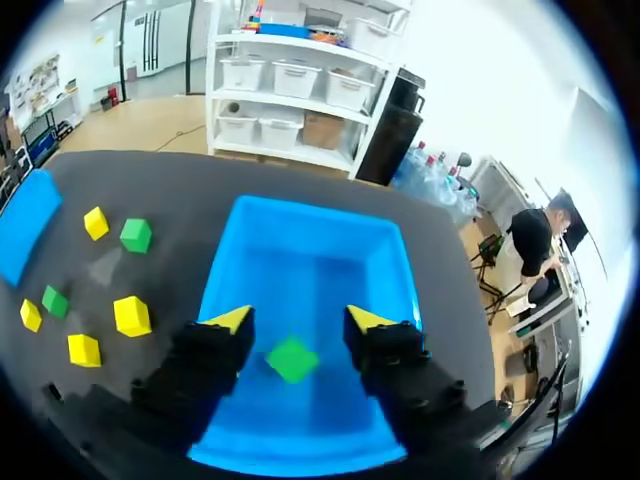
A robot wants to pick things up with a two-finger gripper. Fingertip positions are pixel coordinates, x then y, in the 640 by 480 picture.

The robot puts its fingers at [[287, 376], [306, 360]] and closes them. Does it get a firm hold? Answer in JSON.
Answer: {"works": false, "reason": "too_narrow"}

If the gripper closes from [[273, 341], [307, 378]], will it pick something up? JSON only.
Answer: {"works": true}

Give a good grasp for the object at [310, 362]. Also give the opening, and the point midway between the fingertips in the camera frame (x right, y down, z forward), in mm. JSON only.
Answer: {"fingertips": [[266, 379], [310, 342]], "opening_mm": 56, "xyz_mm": [-17, 117, 169]}

